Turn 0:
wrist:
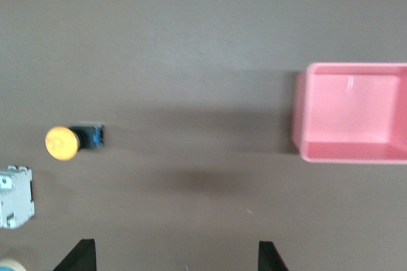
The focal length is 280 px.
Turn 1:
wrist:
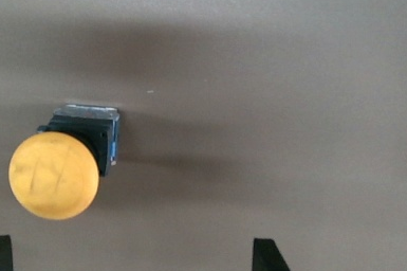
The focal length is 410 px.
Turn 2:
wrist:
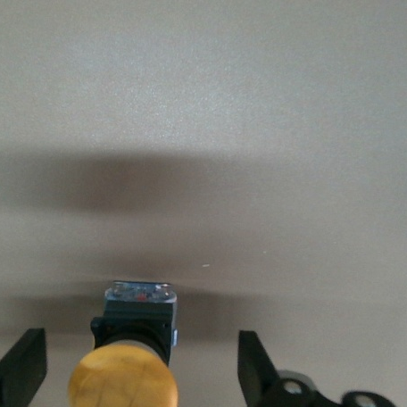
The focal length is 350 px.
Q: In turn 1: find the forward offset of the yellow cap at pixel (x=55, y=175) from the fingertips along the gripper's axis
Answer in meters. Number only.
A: 0.012
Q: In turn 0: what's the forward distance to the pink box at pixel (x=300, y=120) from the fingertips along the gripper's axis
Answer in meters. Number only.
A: 0.181
